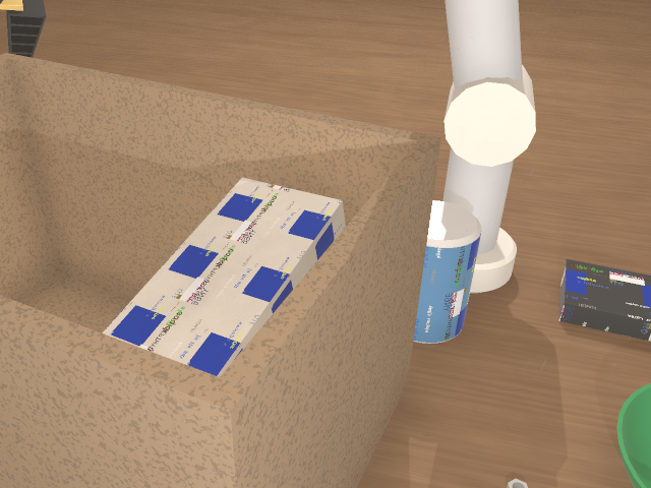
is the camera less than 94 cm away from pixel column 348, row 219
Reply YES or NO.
YES

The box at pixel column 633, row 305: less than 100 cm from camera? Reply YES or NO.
YES

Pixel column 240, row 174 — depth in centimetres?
48.9 cm

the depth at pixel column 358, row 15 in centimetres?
158.3 cm

